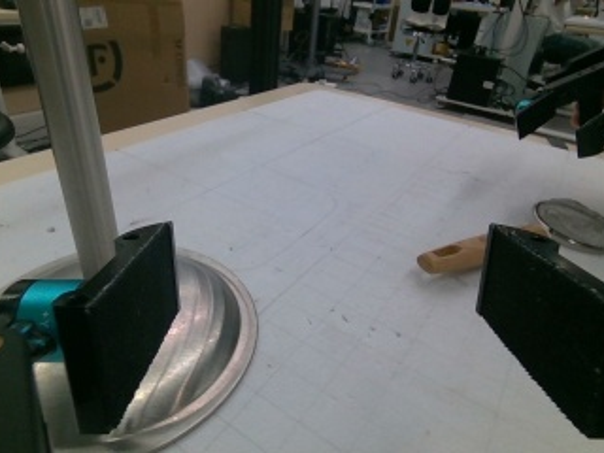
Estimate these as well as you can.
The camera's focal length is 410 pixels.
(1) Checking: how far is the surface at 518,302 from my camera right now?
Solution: About 87 mm from the camera.
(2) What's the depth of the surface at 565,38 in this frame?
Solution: Its depth is about 3131 mm.
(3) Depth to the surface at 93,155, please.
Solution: The surface at 93,155 sits about 158 mm away.
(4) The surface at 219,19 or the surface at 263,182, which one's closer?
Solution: Pretty sure it's the surface at 263,182.
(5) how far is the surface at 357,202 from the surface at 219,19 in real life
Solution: It comes to 3236 mm.
